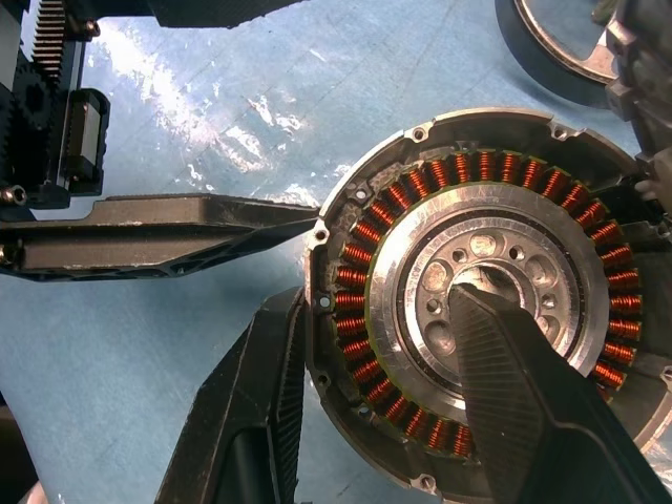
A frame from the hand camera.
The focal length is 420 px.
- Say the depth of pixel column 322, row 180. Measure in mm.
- 164 mm.
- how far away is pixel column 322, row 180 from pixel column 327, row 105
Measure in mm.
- 33 mm.
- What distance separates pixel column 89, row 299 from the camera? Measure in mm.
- 176 mm.
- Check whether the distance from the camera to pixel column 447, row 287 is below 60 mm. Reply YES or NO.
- NO.
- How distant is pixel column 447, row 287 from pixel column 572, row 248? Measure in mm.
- 32 mm.
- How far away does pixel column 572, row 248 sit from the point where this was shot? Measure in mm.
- 103 mm.
